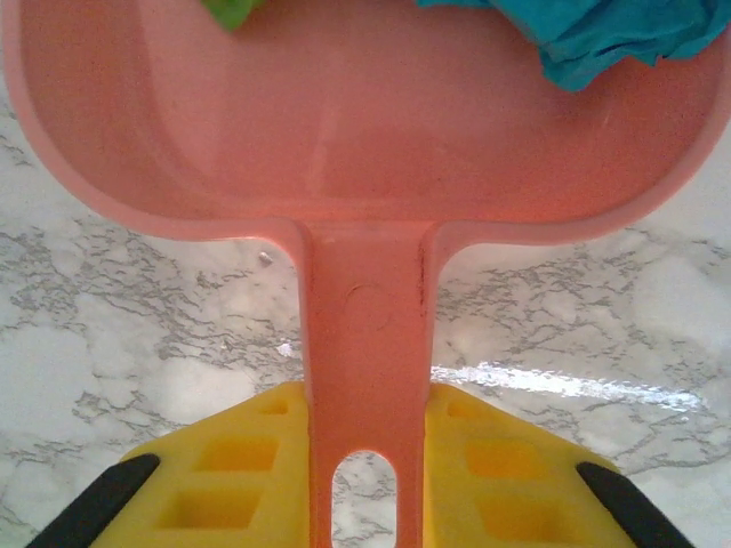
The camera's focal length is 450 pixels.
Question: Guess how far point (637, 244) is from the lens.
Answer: The camera is separated from point (637, 244) by 117 millimetres.

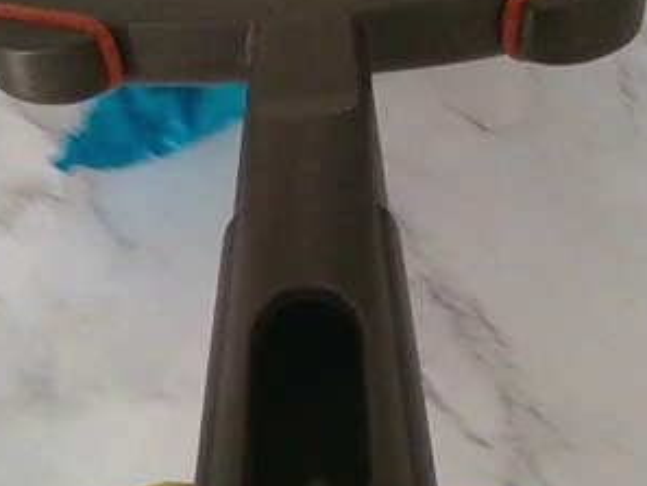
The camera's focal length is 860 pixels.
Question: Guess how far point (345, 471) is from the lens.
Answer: The camera is separated from point (345, 471) by 86 millimetres.

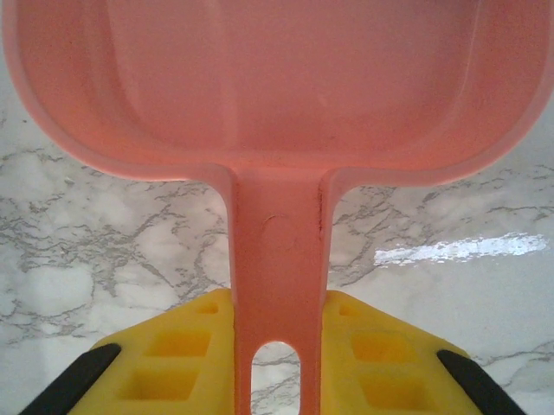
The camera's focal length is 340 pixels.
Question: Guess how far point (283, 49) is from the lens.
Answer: The camera is separated from point (283, 49) by 113 millimetres.

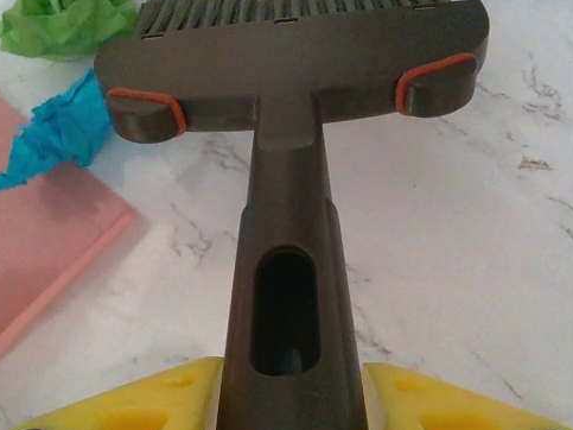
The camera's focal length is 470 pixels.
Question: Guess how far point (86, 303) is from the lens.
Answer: The camera is separated from point (86, 303) by 203 millimetres.

